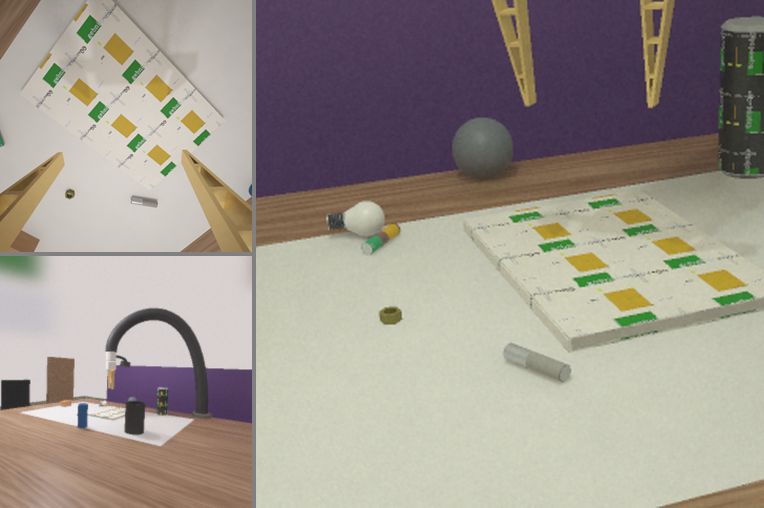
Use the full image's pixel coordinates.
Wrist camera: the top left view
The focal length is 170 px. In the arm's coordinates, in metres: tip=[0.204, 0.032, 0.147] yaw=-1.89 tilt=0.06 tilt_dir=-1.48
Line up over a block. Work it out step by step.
Block: at (24, 243)
Going straight down, the gripper lands at: (124, 117)
Offset right in the picture ≈ -0.170 m
Offset up in the picture ≈ -0.208 m
Picture right, in the arm's axes = (cos(yaw), sin(yaw)) = (cos(-1.89), sin(-1.89)) = (-0.314, -0.949)
Picture up, in the arm's axes = (-sin(yaw), cos(yaw)) = (0.949, -0.314)
Move = offset right * picture right + offset up * picture up = -0.170 * (-0.314, -0.949) + (-0.208) * (0.949, -0.314) = (-0.144, 0.227) m
New position = tip + move = (0.204, 0.032) + (-0.144, 0.227) = (0.060, 0.259) m
Length of the move = sqrt((-0.144)^2 + 0.227^2) = 0.269 m
Already lined up (within 0.02 m)? 0.269 >= 0.02, so no
